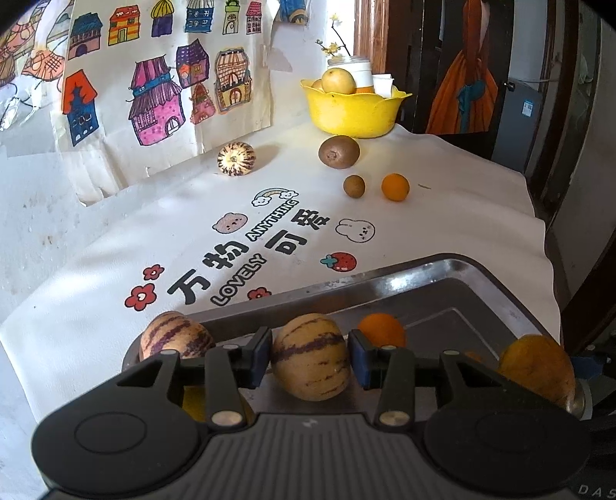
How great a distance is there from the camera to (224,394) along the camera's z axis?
70mm

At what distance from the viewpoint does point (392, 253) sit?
26.7 cm

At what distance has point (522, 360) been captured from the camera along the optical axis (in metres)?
0.122

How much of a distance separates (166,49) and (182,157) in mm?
155

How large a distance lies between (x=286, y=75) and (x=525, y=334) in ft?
1.827

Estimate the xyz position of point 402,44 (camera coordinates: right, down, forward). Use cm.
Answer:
(24.1, -58.5, 54.8)

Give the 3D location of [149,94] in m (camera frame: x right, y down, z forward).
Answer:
(-0.194, -0.208, 0.257)

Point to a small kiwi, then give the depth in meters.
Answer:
(354, 185), 0.330 meters

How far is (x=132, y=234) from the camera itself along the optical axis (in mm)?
279

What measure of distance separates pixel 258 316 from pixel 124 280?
145mm

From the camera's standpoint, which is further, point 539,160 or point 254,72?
point 539,160

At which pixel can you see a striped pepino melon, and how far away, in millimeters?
(311,355), 121 millimeters

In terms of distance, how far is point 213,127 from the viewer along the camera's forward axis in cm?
36.6

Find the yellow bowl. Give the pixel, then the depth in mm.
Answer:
[352,114], 442 mm

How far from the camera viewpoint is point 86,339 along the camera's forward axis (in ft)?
0.584

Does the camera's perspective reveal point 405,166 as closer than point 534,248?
No

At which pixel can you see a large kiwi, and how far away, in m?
(339,151), 0.372 m

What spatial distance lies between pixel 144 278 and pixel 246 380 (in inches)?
7.36

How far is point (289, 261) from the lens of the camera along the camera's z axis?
25.5 cm

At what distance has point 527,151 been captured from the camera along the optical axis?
1402 mm

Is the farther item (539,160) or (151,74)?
(539,160)
